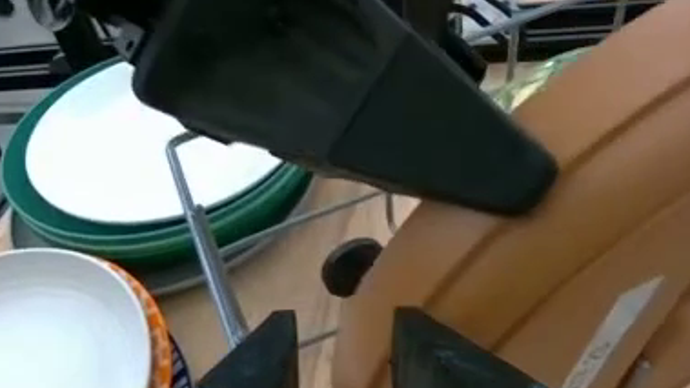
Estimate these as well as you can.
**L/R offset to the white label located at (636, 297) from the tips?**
right 0.062 metres

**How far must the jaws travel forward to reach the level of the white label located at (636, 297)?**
0.013 metres

